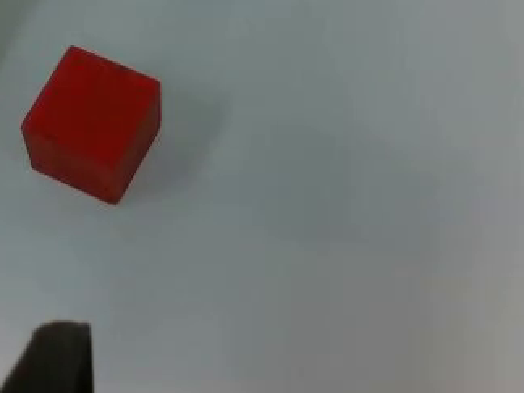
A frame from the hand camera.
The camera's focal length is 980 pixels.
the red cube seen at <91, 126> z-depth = 45 centimetres
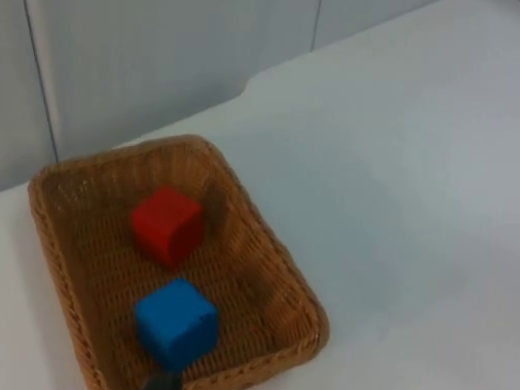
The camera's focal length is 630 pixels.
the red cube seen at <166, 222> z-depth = 58 centimetres
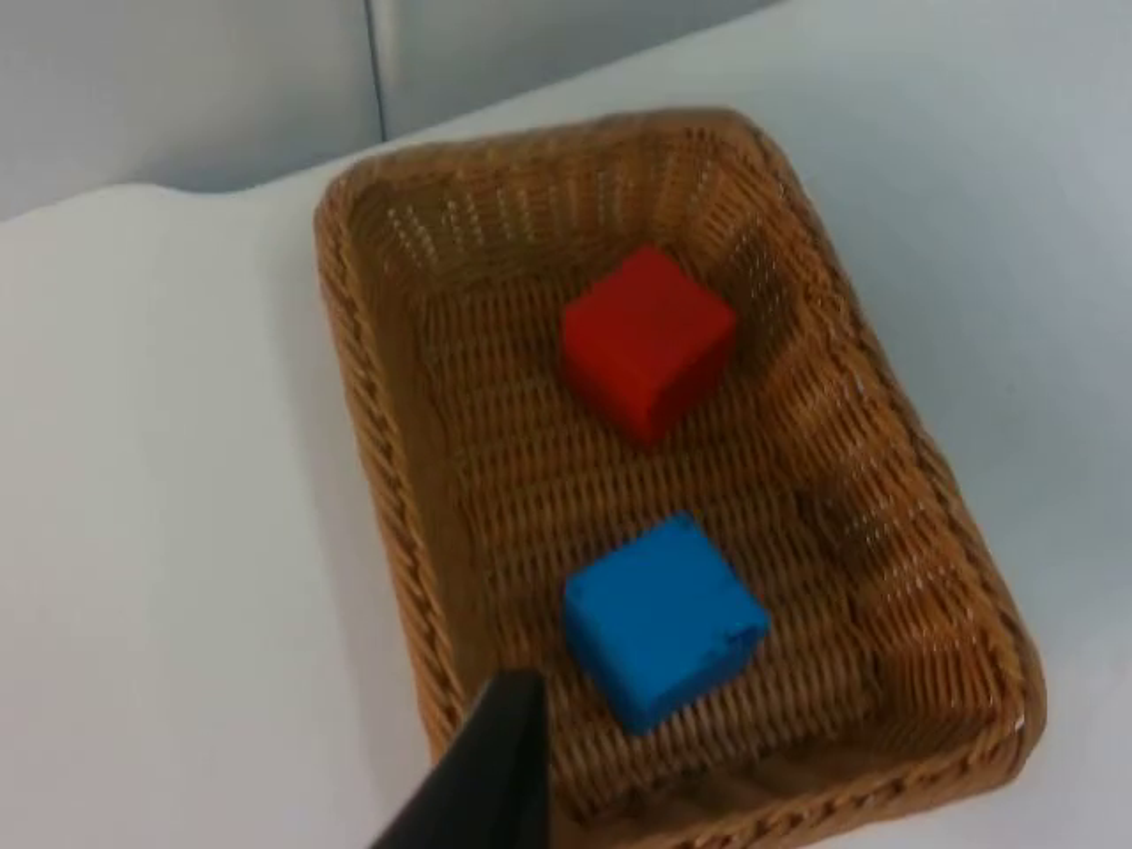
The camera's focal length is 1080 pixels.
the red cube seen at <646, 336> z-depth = 41 centimetres
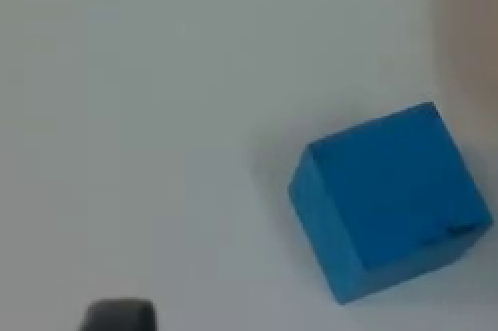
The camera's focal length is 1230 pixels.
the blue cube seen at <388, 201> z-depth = 42 centimetres
